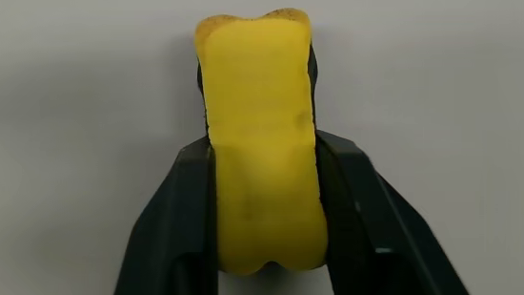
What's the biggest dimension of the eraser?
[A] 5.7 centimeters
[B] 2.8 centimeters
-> A
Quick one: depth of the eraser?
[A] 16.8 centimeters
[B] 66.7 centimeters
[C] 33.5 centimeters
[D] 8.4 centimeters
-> D
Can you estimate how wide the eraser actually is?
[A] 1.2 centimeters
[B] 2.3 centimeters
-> B
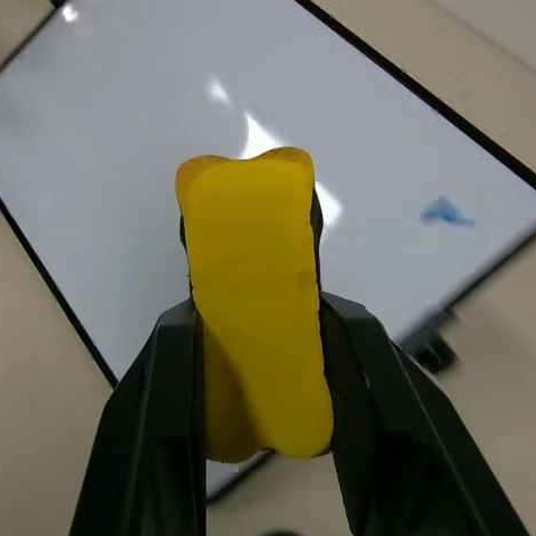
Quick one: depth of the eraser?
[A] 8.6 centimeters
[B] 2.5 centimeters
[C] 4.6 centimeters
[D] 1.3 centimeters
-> A
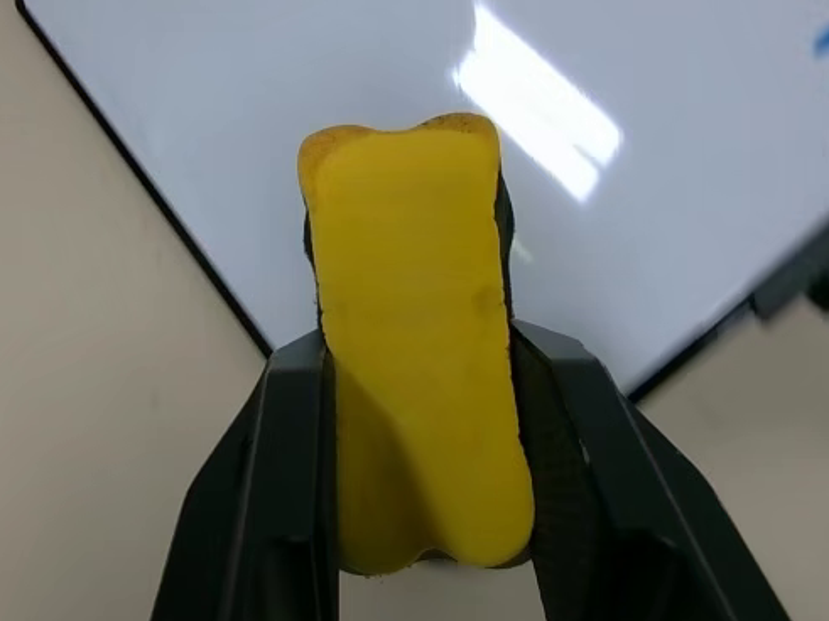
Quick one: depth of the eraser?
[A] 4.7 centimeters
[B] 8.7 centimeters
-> B
